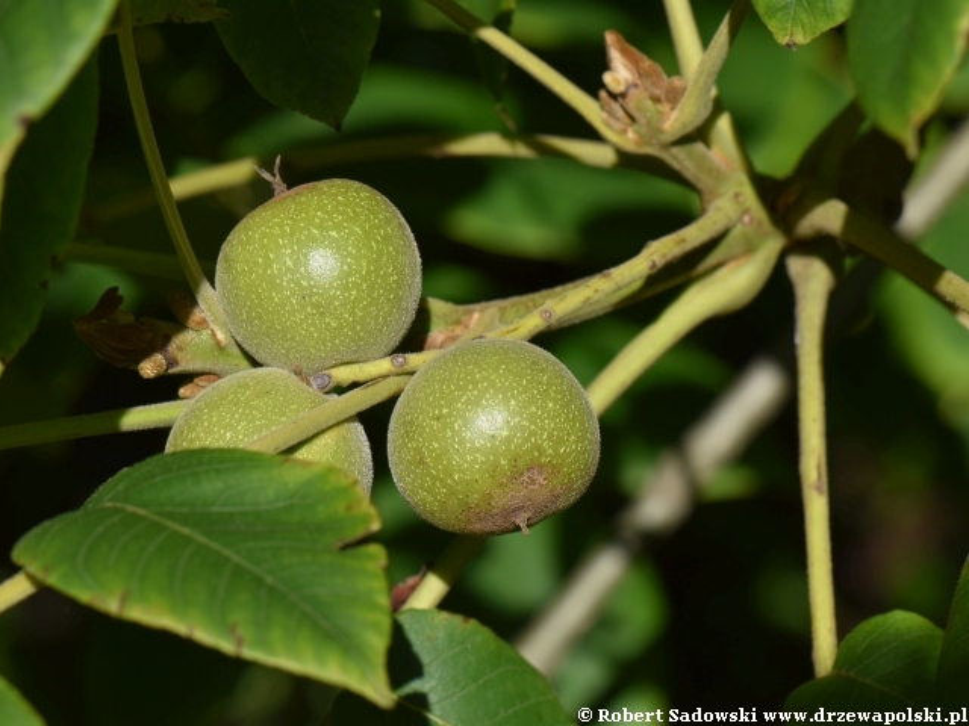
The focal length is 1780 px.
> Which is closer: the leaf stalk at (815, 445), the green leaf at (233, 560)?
the green leaf
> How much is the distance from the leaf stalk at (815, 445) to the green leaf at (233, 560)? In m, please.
0.14 metres
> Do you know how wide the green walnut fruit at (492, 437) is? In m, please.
0.04 metres
